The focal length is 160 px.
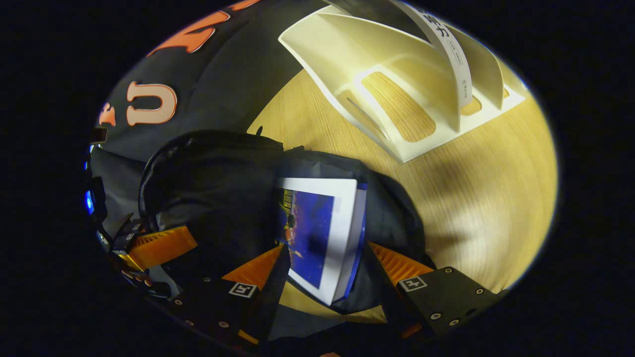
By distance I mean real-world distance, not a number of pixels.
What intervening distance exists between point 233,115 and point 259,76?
25.4 cm

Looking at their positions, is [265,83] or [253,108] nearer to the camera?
[265,83]

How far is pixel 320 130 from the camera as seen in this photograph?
0.291 metres

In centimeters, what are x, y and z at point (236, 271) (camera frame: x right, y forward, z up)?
(-5.9, 8.7, -7.2)

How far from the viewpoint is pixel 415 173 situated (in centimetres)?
15.7

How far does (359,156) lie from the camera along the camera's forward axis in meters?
0.218

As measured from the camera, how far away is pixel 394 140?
0.178m

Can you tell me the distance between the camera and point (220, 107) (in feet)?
1.627

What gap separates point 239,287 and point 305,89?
1.572ft

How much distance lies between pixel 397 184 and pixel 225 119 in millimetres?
742

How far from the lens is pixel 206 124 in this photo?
55.6cm

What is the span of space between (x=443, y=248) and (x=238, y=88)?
0.715m

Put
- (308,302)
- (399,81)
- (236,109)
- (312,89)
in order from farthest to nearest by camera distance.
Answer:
1. (236,109)
2. (312,89)
3. (308,302)
4. (399,81)

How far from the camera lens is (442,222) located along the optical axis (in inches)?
4.92

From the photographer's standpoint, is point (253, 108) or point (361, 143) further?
point (253, 108)

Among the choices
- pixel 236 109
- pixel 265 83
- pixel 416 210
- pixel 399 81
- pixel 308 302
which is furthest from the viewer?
pixel 236 109

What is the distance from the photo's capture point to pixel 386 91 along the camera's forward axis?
19.2cm

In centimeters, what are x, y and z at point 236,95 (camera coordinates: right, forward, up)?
(-32.1, 46.8, 38.8)

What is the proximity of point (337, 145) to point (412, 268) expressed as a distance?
0.732 feet

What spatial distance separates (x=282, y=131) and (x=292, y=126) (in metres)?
0.047

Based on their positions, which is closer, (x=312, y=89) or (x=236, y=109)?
(x=312, y=89)

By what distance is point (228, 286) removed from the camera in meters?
0.061

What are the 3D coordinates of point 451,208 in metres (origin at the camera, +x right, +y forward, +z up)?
(0.135, 0.120, -0.029)
